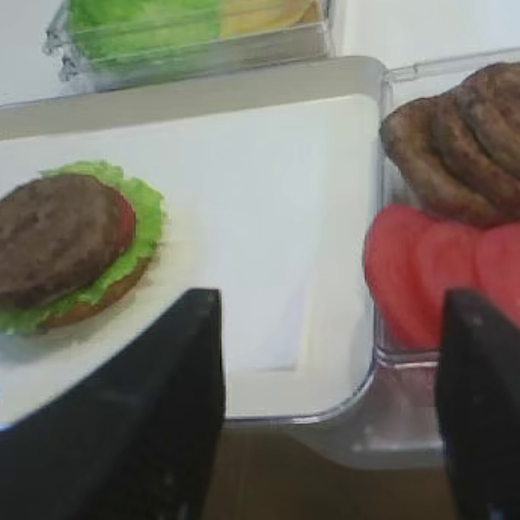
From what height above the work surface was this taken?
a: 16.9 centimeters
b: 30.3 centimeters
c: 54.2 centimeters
b: 30.3 centimeters
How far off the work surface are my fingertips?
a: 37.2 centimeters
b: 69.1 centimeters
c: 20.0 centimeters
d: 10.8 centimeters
c: 20.0 centimeters
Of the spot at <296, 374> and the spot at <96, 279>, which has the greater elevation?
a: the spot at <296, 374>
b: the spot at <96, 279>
b: the spot at <96, 279>
